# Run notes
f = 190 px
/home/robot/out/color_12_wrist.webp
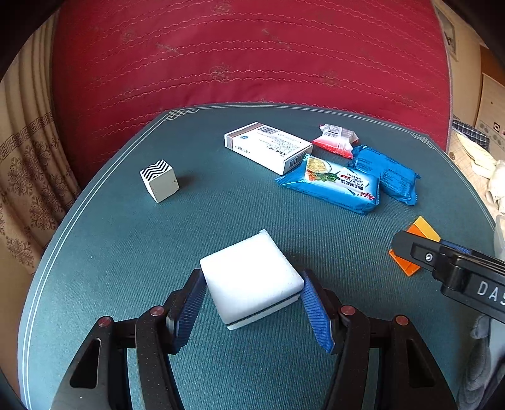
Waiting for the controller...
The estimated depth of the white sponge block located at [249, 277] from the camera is 11 cm.
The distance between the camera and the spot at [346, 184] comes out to 17 cm.
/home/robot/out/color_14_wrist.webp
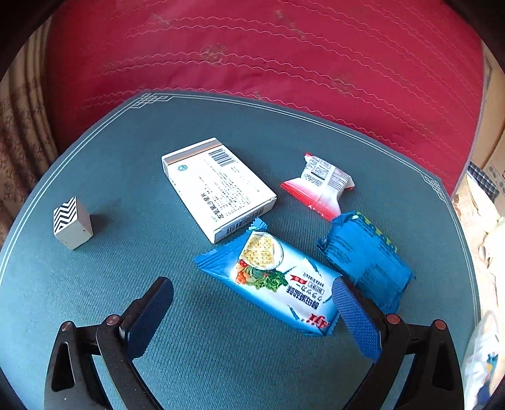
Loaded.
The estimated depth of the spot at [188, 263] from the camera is 14 cm.
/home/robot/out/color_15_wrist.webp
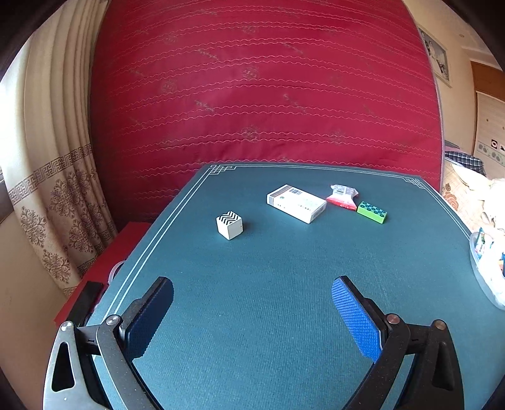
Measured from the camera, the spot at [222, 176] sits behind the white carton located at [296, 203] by 17 cm.
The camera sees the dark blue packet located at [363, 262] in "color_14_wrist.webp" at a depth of 14 cm.
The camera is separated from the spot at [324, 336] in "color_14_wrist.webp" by 12 cm.
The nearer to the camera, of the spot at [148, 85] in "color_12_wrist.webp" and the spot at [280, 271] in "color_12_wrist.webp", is the spot at [280, 271] in "color_12_wrist.webp".
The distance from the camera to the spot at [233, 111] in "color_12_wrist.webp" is 37 cm.
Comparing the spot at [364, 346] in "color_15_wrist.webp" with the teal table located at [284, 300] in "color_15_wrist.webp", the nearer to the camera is the spot at [364, 346] in "color_15_wrist.webp".
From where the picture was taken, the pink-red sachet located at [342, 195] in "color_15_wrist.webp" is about 37 cm away.
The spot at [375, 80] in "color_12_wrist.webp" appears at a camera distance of 40 cm.
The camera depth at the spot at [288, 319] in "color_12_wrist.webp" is 12 cm.
